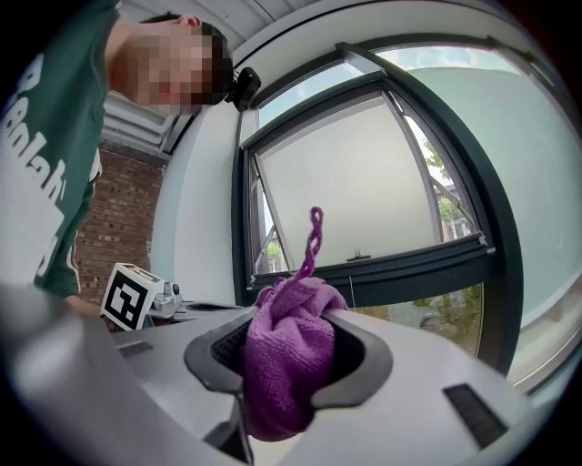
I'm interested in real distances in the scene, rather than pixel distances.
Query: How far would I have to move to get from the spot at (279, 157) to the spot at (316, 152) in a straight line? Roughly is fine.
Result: 22cm
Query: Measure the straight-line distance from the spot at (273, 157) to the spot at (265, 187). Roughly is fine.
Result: 18cm
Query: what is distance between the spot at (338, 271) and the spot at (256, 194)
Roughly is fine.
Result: 58cm
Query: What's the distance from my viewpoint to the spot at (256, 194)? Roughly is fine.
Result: 72cm
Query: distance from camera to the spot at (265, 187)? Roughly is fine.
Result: 76cm
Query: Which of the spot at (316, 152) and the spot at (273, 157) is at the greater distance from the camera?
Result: The spot at (273, 157)
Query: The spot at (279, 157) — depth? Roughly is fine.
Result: 72cm
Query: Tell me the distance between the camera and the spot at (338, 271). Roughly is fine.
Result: 36cm
